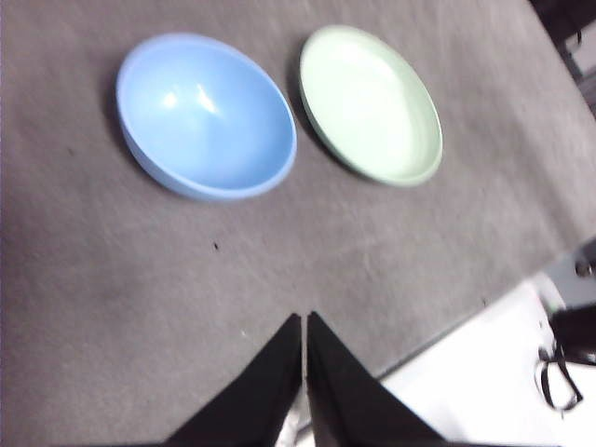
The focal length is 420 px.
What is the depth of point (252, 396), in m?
0.079
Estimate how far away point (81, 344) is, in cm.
26.5
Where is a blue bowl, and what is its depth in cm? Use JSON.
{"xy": [208, 123], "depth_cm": 36.6}
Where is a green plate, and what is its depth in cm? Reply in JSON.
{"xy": [369, 106], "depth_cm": 50.3}
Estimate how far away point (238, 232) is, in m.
0.353
